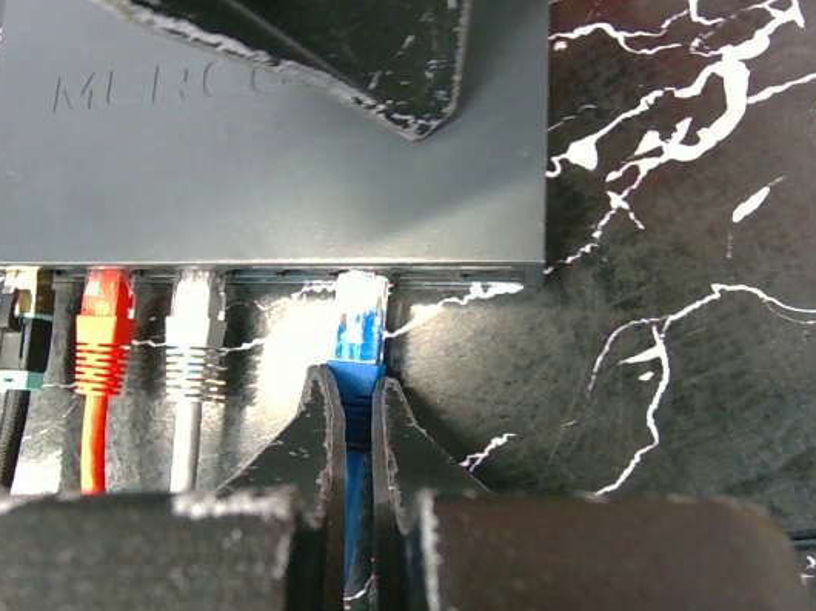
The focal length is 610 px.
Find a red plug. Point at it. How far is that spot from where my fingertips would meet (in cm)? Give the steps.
Where the fingertips would meet: at (362, 391), depth ~ 14.9 cm
Red plug: at (105, 322), depth ~ 16.0 cm
Ahead = object depth - fingertip depth = 16.0 - 14.9 = 1.1 cm
Right of the fingertips ~ -6.9 cm
Down from the fingertips ~ -1.7 cm
Total distance = sqrt(ahead**2 + right**2 + down**2) = sqrt(1.1**2 + (-6.9)**2 + (-1.7)**2) = 7.2 cm
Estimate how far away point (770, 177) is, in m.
0.14
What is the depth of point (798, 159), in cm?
13.6
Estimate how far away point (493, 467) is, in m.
0.14
